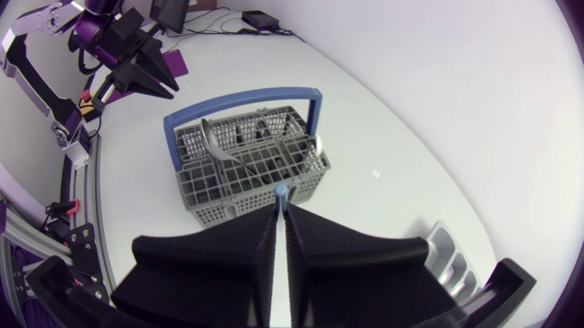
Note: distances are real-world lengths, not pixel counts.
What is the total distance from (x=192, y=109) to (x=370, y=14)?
2.230ft

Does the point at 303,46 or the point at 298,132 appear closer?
the point at 298,132

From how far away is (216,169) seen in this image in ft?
0.919

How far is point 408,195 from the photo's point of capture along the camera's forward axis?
17.23 inches

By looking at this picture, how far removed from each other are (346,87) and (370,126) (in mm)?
195

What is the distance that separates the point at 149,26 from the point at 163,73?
1.207 m

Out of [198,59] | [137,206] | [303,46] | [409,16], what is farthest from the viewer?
[303,46]

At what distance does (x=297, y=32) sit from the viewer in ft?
2.972

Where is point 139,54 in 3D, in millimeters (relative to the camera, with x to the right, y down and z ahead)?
(-201, -139, 212)

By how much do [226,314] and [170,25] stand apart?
1.102 metres

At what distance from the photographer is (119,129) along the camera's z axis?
43.9 cm

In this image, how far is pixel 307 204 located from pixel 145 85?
1.136 feet

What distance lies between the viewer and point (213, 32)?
2.822 feet

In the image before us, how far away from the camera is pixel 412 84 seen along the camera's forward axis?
541 mm

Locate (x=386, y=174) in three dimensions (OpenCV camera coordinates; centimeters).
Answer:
(25.5, 5.2, 46.9)

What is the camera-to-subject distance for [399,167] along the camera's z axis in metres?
0.489

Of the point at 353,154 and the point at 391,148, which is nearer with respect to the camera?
the point at 353,154

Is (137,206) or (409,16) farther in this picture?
(409,16)

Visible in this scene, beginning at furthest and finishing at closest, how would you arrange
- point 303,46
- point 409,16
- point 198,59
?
point 303,46 → point 198,59 → point 409,16

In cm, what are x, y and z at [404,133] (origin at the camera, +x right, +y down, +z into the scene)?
(38.5, -6.4, 58.0)

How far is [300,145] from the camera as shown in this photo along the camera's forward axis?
334mm

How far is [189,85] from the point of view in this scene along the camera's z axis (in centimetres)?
58.0

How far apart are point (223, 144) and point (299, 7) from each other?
0.865 metres
